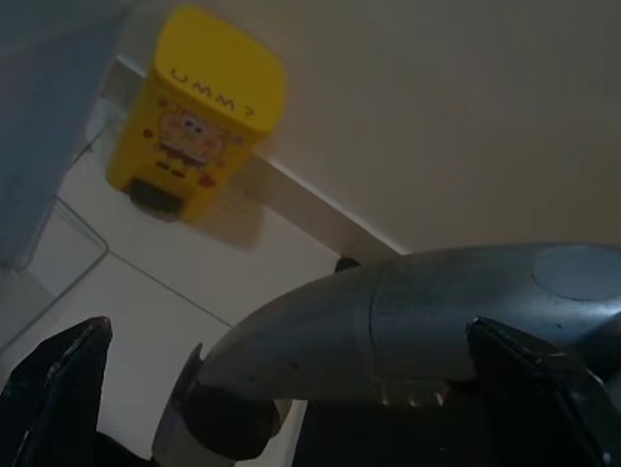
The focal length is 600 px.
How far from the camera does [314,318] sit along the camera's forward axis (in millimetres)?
407

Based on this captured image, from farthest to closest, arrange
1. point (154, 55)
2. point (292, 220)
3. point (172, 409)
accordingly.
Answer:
point (292, 220) > point (154, 55) > point (172, 409)

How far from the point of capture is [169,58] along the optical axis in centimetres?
93.8

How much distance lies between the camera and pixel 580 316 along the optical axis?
31.1 centimetres

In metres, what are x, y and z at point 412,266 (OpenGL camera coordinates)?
(0.064, -0.021, -0.384)

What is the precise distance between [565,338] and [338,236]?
37.19 inches

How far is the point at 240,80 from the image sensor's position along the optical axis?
1.002 m

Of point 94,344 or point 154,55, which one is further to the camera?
point 154,55

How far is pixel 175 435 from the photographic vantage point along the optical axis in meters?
0.534

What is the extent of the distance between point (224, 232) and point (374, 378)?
2.578ft

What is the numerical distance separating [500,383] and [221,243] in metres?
1.027

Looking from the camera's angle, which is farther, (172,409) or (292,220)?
(292,220)

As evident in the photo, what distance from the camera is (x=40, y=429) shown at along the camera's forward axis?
0.075 metres

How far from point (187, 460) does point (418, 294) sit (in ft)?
1.038

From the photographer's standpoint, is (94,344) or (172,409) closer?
(94,344)

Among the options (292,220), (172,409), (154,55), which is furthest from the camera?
(292,220)

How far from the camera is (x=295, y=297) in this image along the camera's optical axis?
433 millimetres

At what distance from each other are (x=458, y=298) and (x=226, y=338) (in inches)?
8.09

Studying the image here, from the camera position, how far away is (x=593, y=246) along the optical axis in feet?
1.150

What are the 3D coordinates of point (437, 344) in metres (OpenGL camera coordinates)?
(0.075, -0.066, -0.353)

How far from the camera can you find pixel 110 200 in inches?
40.55

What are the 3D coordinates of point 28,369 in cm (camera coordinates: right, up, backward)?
(-4.3, -2.1, -8.5)

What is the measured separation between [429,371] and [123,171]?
2.666 feet
